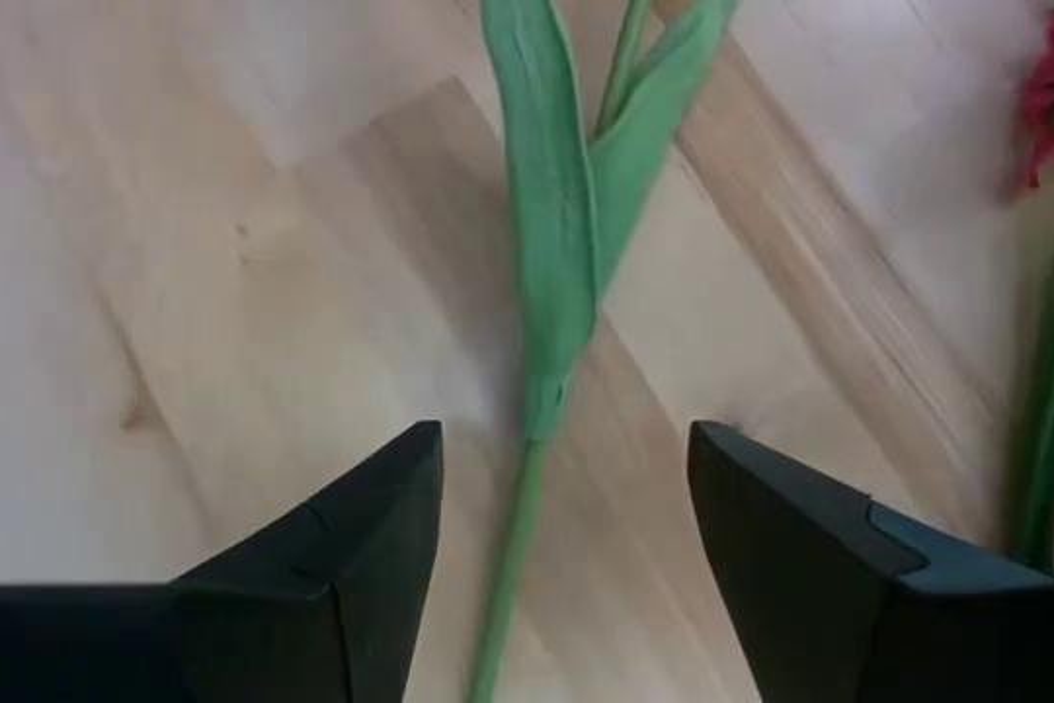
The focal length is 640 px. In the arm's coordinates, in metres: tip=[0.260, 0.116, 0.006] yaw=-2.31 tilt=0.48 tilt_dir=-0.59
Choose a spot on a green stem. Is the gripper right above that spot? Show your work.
Green stem: at (522, 520)
Spot straight below the gripper: (581, 448)
Error right in the picture ≈ -0.011 m
Error up in the picture ≈ -0.014 m
Picture right, in the arm's axes = (cos(yaw), sin(yaw)) = (cos(-2.31), sin(-2.31)) = (-0.674, -0.739)
Picture up, in the arm's axes = (-sin(yaw), cos(yaw)) = (0.739, -0.674)
Move = error right × picture right + error up × picture up = -0.011 × (-0.674, -0.739) + (-0.014) × (0.739, -0.674) = (-0.003, 0.018) m
Target = tip + move = (0.260, 0.116) + (-0.003, 0.018) = (0.257, 0.134) m
Length of the move = √((-0.003)² + 0.018²) = 0.018 m
Lined up (within 0.02 m)? 0.018 < 0.02, so yes
